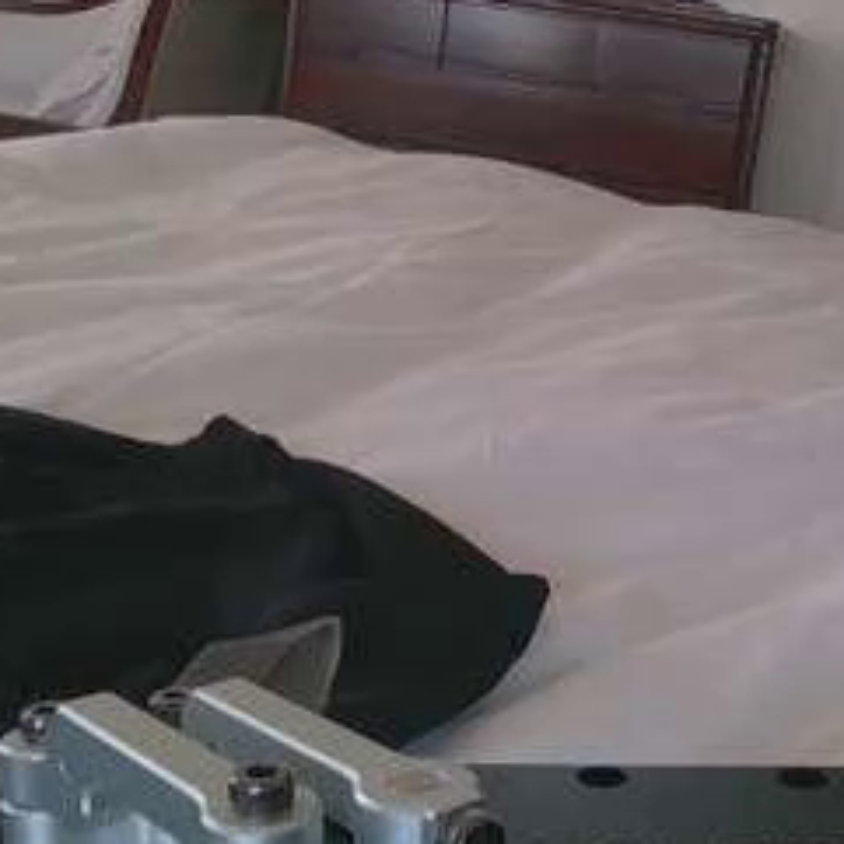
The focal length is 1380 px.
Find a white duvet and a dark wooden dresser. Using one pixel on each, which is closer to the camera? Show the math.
White duvet: at (786, 453), depth ≈ 69.1 cm
Dark wooden dresser: at (625, 92), depth ≈ 314.1 cm
Compare the depths: 69.1 < 314.1
Closer: white duvet
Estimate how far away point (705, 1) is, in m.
3.558
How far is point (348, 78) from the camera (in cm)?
324.5
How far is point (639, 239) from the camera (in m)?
1.279
